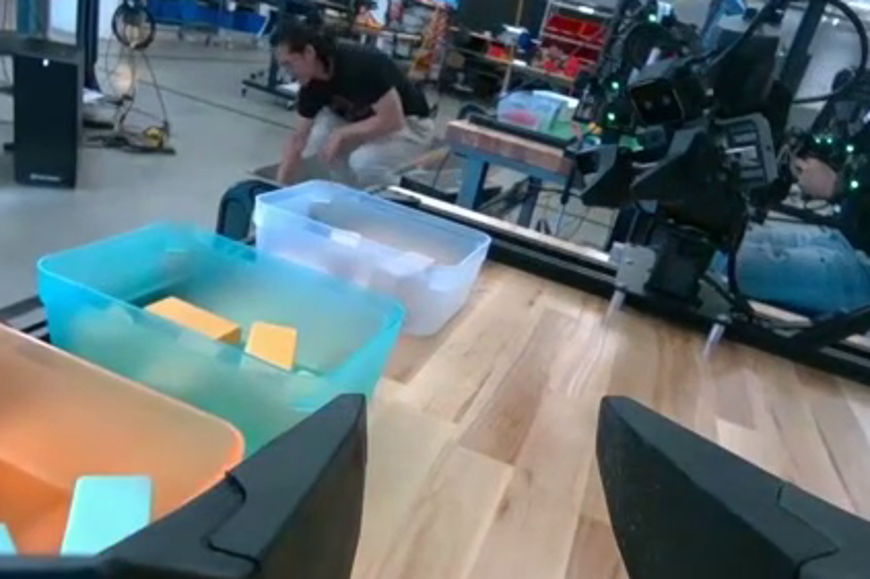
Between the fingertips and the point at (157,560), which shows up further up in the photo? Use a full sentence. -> In the photo, the fingertips appear further up.
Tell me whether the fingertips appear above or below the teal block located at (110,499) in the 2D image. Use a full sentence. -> In the 2D image, the fingertips are above the teal block located at (110,499).
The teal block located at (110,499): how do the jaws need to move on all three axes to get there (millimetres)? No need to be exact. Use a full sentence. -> You'd move 140 mm to the left, 106 mm down and 128 mm forward.
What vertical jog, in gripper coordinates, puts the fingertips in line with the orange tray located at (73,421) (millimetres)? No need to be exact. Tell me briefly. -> It's 93 mm down.
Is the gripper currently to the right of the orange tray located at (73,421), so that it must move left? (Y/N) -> Y
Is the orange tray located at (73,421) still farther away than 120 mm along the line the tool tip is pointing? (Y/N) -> Y
